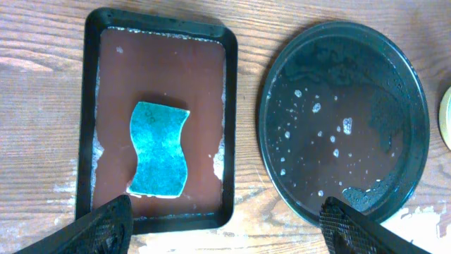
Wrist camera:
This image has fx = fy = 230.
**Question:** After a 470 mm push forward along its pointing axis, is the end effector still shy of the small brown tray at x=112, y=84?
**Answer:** no

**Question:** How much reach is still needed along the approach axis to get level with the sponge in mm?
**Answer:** 173 mm

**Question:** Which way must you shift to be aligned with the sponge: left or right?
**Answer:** left

